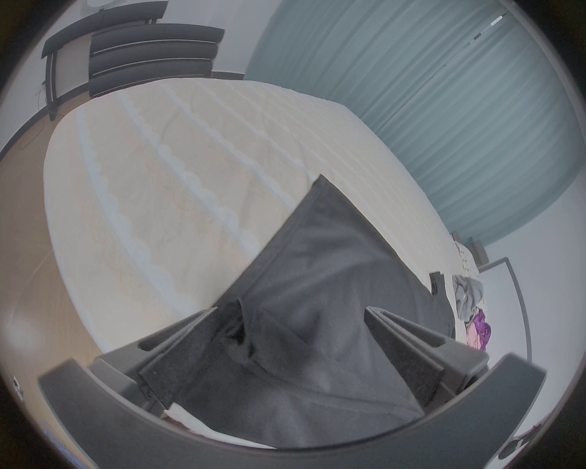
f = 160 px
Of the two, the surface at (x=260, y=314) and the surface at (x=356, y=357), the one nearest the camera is the surface at (x=260, y=314).
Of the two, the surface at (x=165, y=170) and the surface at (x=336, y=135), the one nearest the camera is the surface at (x=165, y=170).
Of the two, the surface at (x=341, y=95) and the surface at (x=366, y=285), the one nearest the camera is the surface at (x=366, y=285).
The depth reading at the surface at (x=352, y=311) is 16.3 cm.
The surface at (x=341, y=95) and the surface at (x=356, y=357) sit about 175.2 cm from each other.
